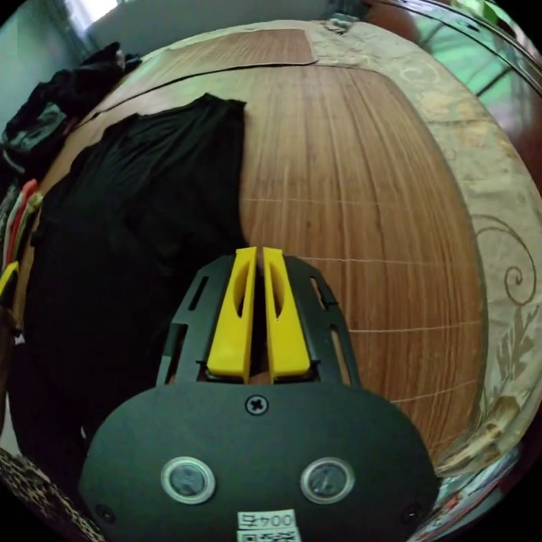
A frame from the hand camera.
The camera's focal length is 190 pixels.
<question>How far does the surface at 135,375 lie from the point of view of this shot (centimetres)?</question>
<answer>roughly 17.1 cm</answer>
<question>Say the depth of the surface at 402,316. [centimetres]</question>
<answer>roughly 16.5 cm</answer>
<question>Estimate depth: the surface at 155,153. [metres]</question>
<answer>roughly 0.259 m</answer>
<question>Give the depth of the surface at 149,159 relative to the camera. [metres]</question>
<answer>roughly 0.256 m</answer>
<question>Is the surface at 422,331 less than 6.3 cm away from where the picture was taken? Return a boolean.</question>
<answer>false</answer>
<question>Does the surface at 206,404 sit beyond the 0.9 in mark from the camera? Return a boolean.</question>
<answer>true</answer>
